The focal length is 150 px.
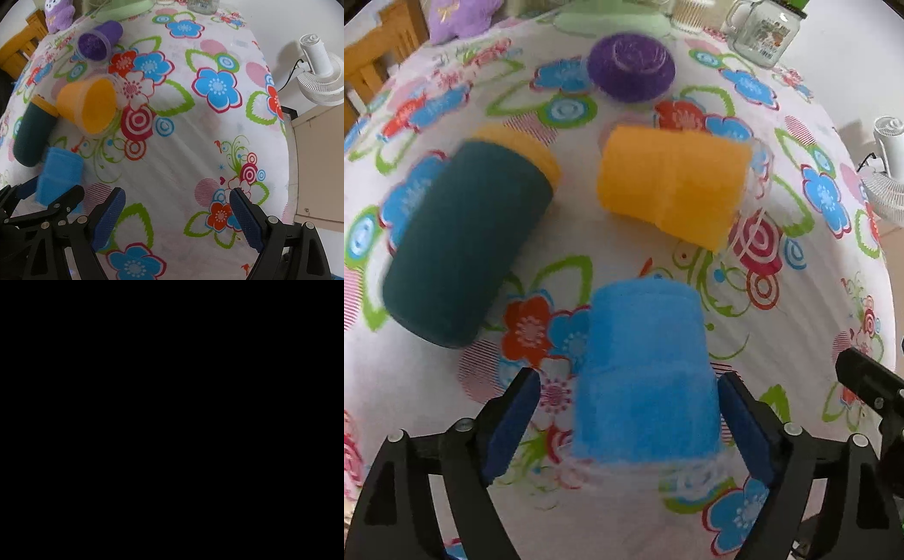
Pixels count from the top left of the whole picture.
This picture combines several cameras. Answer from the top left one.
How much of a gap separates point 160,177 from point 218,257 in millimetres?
144

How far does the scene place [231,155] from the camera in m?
0.182

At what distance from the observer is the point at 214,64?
22.1 centimetres

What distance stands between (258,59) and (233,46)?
0.058 meters

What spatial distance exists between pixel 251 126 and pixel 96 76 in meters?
0.269

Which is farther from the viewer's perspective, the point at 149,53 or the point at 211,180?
the point at 149,53

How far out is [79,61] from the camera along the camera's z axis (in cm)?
22.8

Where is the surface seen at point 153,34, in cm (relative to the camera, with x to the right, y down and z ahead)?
(-4.1, -22.2, 24.3)

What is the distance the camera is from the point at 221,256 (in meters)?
0.146

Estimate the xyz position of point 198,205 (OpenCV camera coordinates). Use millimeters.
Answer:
(33, 81, 166)

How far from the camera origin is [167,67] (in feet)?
0.712

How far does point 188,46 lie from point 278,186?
28.8cm

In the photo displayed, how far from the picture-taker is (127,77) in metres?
0.212

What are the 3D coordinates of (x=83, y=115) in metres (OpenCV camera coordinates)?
(-0.100, -0.029, 0.143)

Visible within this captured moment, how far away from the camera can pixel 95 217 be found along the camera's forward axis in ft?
0.230

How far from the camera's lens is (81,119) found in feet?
0.445

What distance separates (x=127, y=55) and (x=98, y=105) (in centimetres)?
13.1

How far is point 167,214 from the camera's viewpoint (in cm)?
16.3

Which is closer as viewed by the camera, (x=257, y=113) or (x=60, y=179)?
(x=60, y=179)

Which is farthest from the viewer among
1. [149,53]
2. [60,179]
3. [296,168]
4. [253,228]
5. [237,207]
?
[296,168]

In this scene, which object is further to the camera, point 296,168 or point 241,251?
point 296,168

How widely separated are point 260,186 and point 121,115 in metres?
0.220

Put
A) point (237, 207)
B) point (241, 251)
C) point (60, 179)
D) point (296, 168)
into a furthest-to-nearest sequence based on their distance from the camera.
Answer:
point (296, 168)
point (241, 251)
point (60, 179)
point (237, 207)
